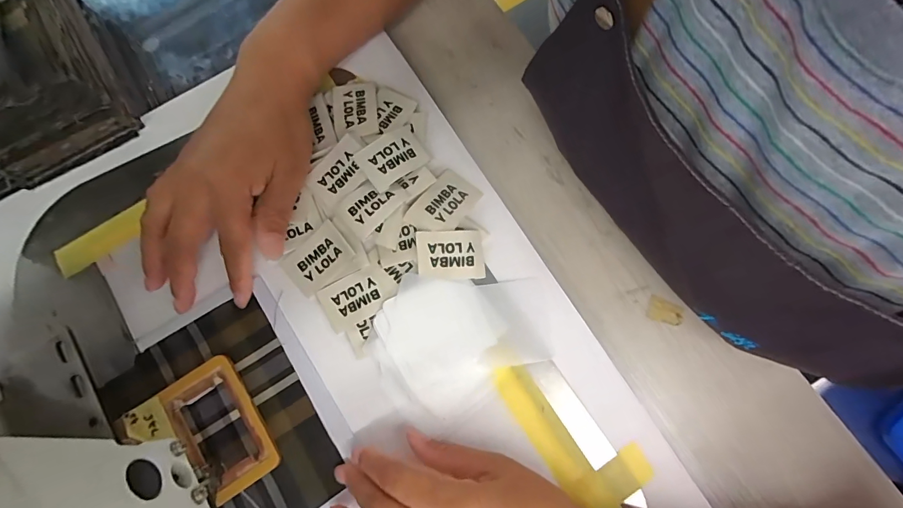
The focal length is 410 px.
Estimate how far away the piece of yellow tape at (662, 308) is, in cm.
30.3
